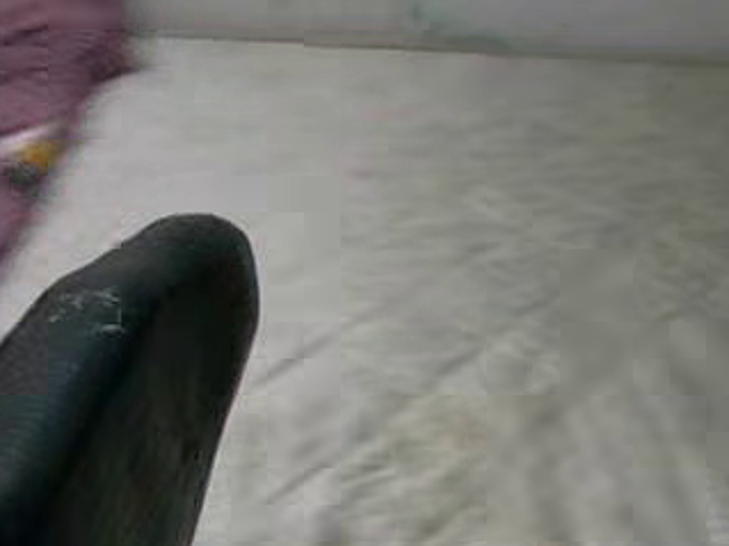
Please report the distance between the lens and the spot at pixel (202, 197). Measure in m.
0.949 m
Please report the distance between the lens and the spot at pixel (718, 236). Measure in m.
0.934 m
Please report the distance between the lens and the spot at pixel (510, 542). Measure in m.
0.605 m
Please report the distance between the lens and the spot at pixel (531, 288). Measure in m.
0.842 m
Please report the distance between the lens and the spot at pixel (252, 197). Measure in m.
0.952 m
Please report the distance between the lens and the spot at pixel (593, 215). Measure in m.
0.953 m
